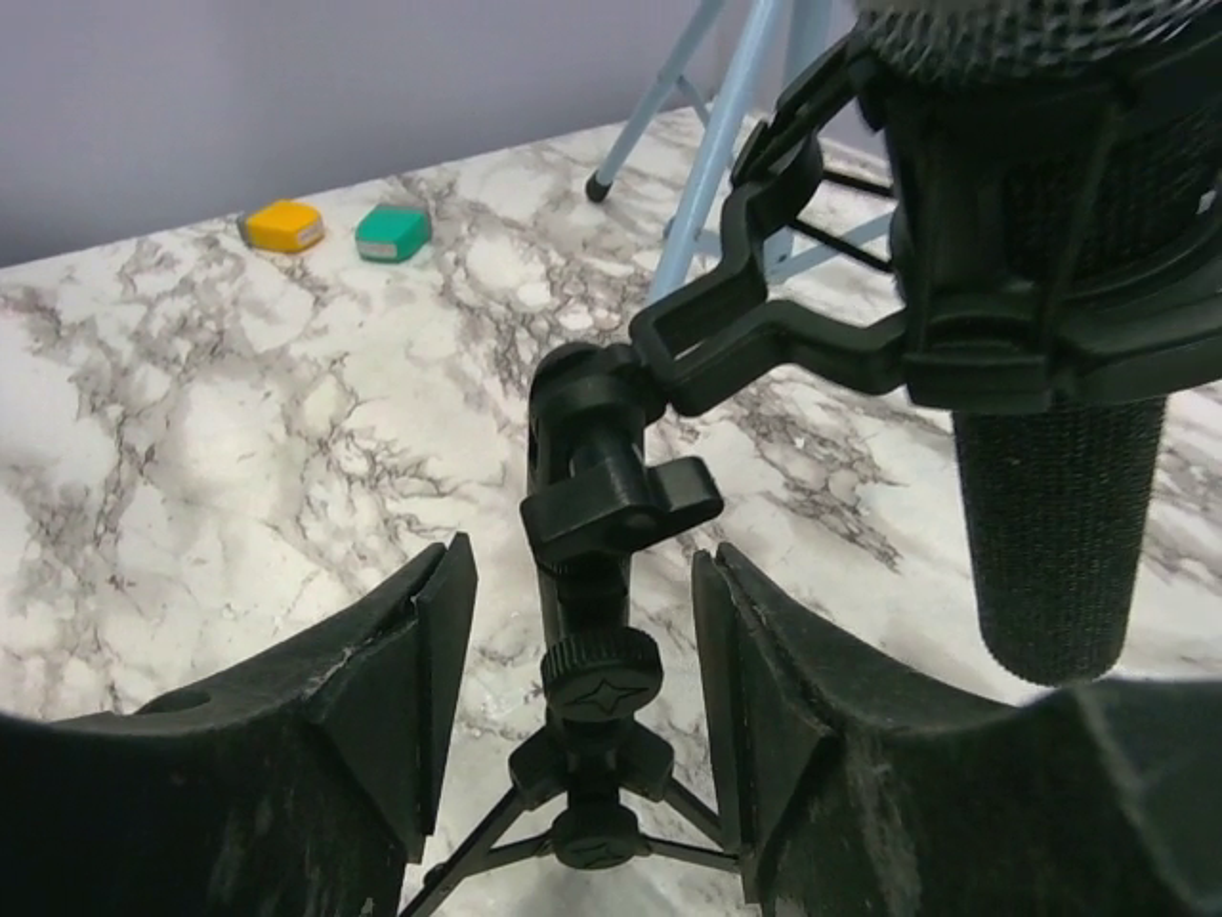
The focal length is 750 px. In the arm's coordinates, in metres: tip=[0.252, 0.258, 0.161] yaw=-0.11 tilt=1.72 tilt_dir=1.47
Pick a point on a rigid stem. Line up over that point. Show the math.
Rigid stem: pixel (594, 575)
Where the gripper would land: (587, 562)
Offset right in the picture ~ 0.002 m
Offset up in the picture ~ -0.014 m
Picture right, in the arm's axes = (cos(yaw), sin(yaw)) = (cos(-0.11), sin(-0.11)) = (0.994, -0.110)
Picture up, in the arm's axes = (-sin(yaw), cos(yaw)) = (0.110, 0.994)
Move = offset right * picture right + offset up * picture up = 0.002 * (0.994, -0.110) + (-0.014) * (0.110, 0.994) = (0.000, -0.014) m
Goal = tip + move = (0.252, 0.258) + (0.000, -0.014) = (0.252, 0.244) m
Distance to move = sqrt(0.000**2 + (-0.014)**2) = 0.014 m
Lined up before moving (within 0.02 m)? 0.014 < 0.02, so yes
